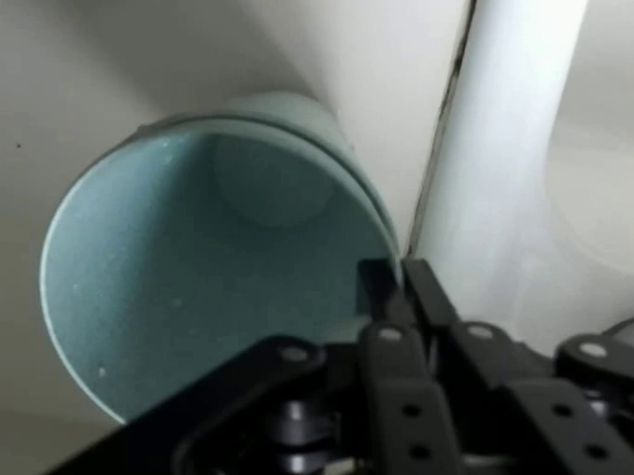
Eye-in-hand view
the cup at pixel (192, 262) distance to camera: 23 cm
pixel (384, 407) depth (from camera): 10 cm
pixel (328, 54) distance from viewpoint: 29 cm
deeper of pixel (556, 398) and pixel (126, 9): Pixel (126, 9)
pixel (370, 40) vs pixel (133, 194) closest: Pixel (133, 194)
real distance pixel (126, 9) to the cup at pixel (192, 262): 12 cm
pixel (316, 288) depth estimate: 23 cm
